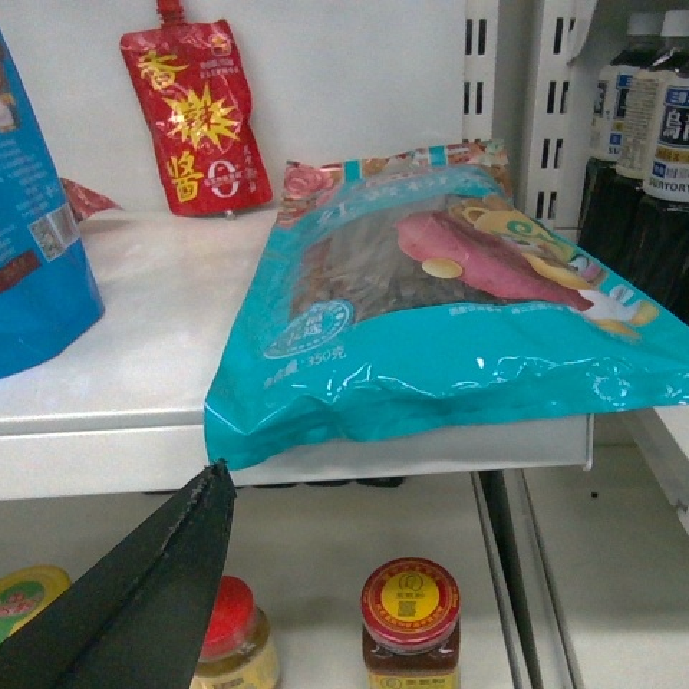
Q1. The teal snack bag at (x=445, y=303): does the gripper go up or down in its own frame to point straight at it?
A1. down

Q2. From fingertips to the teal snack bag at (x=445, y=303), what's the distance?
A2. 6.1 inches

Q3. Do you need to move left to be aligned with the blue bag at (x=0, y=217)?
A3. yes

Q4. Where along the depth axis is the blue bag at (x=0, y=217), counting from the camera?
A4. 10.6 inches

